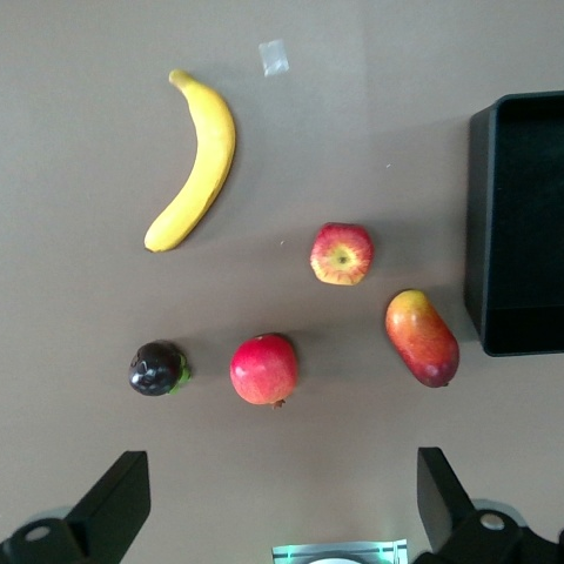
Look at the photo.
Operator: How far do I shift left or right to line up with the curved yellow banana at [179, 217]? Reply in plain English.
Robot: It's 13.3 cm to the left.
Operator: What translation, sideways and vertical only, points the jaws at the small red apple at [343, 247]? Reply in plain English.
Robot: Shift 3.8 cm to the right and 7.6 cm up.
Operator: depth of the small red apple at [343, 247]
Reply in plain English.
Robot: Estimated at 45.8 cm.
Operator: How much left-right adjustment before the fingers are lined up with the oval red-and-yellow fruit at [420, 334]? Reply in plain English.
Robot: Something like 12.4 cm to the right.
